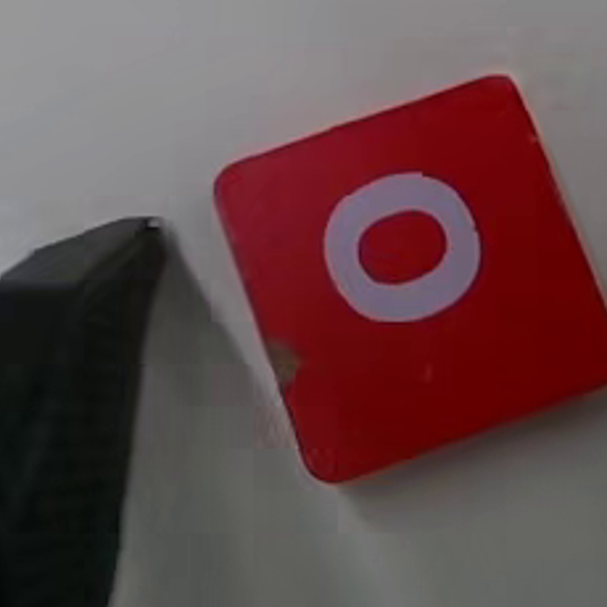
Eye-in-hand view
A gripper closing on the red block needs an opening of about 3.2 cm.
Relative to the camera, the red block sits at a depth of 10.0 cm.
